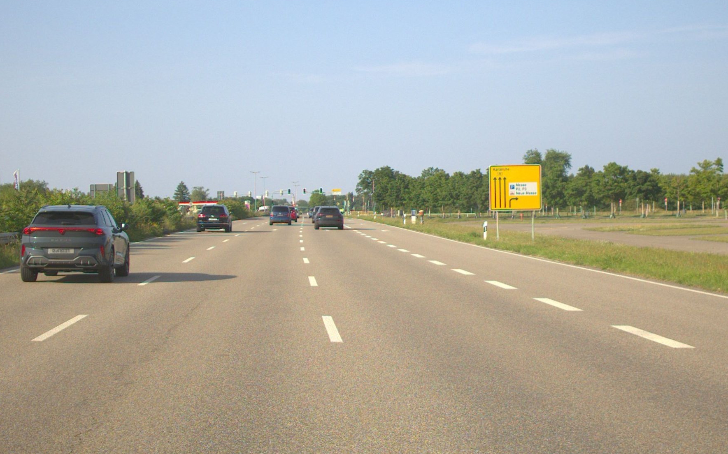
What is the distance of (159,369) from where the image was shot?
523 inches

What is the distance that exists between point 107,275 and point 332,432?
18243mm

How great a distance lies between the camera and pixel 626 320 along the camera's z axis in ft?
65.0

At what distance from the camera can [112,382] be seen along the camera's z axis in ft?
40.8

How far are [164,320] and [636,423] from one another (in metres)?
10.1

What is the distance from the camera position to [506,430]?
9.89 meters

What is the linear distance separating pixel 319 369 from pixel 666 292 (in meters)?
14.3

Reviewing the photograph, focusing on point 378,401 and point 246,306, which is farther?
point 246,306

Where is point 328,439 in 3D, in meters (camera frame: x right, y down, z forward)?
(-0.24, 1.41, 9.39)

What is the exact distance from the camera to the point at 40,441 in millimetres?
9235

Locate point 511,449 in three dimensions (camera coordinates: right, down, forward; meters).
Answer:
(0.96, 1.44, 9.16)

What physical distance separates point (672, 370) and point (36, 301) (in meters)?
12.2

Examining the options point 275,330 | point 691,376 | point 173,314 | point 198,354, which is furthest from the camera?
point 173,314

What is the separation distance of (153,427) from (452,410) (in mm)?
2381

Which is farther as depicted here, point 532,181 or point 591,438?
point 532,181

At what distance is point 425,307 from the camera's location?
866 inches

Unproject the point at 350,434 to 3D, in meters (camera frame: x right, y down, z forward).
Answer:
(-0.10, 1.41, 9.65)

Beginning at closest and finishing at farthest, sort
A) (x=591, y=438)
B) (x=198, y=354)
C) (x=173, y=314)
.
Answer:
(x=591, y=438) → (x=198, y=354) → (x=173, y=314)

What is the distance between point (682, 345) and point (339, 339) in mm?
3999

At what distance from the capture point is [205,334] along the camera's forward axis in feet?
56.0

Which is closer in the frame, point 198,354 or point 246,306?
point 198,354

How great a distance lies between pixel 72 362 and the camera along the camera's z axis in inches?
552

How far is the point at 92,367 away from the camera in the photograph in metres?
13.6
